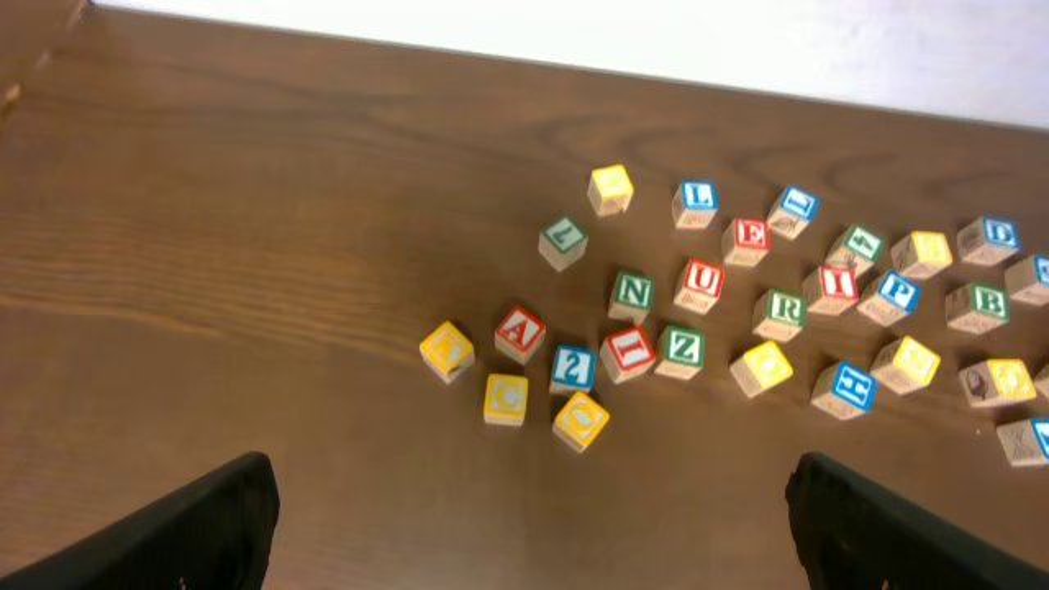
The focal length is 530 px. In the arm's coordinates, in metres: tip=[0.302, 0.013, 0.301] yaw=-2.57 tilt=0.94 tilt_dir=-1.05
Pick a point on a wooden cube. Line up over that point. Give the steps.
Wooden cube: at (846, 385)
Where the gripper would land: (495, 551)
Gap right in the image ≈ 0.262 m
Gap up in the image ≈ 0.115 m
Image right, in the arm's axes = (cos(yaw), sin(yaw)) = (cos(-2.57), sin(-2.57)) = (-0.841, -0.541)
Image up, in the arm's axes = (-sin(yaw), cos(yaw)) = (0.541, -0.841)
Move = gap right · image right + gap up · image up = 0.262 · (-0.841, -0.541) + 0.115 · (0.541, -0.841) = (-0.158, -0.238) m
New position = tip + move = (0.302, 0.013) + (-0.158, -0.238) = (0.144, -0.225) m
Distance to move = √((-0.158)² + (-0.238)²) = 0.286 m
Lined up already (within 0.02 m)? 0.286 ≥ 0.02, so no
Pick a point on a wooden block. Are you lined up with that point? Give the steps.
Wooden block: at (905, 366)
Where the gripper would land: (495, 551)
Gap right in the image ≈ 0.314 m
Gap up in the image ≈ 0.131 m
Image right, in the arm's axes = (cos(yaw), sin(yaw)) = (cos(-2.57), sin(-2.57)) = (-0.841, -0.541)
Image up, in the arm's axes = (-sin(yaw), cos(yaw)) = (0.541, -0.841)
Move = gap right · image right + gap up · image up = 0.314 · (-0.841, -0.541) + 0.131 · (0.541, -0.841) = (-0.193, -0.280) m
New position = tip + move = (0.302, 0.013) + (-0.193, -0.280) = (0.109, -0.267) m
Distance to move = √((-0.193)² + (-0.280)²) = 0.340 m
Lined up (within 0.02 m)? 0.340 ≥ 0.02, so no
